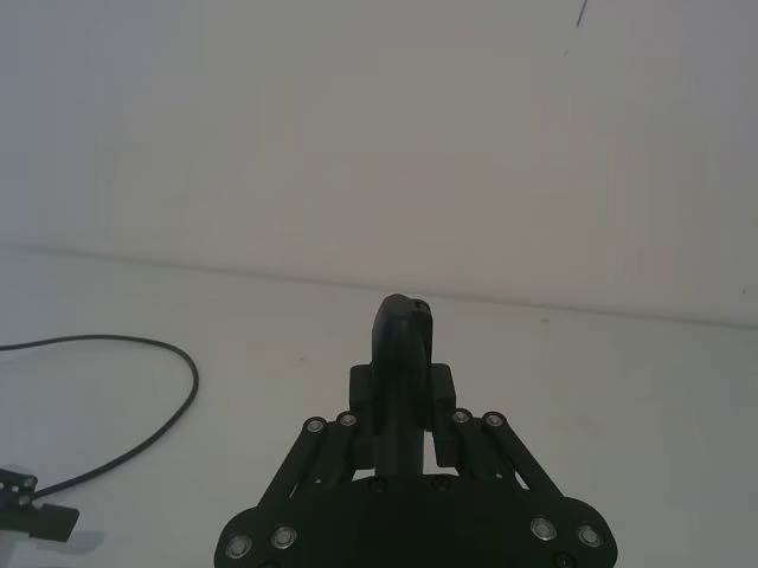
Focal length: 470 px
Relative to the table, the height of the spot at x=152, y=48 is 27.5 cm.
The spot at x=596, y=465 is 0.0 cm above the table.
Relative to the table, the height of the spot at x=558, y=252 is 6.5 cm.
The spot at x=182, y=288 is 0.0 cm above the table.
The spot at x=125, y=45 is 27.8 cm above the table.
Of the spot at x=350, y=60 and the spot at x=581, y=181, the spot at x=581, y=181 is lower.
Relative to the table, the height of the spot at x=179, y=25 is 29.9 cm.
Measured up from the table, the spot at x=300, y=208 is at 9.7 cm.
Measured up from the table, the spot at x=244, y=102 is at 22.1 cm.
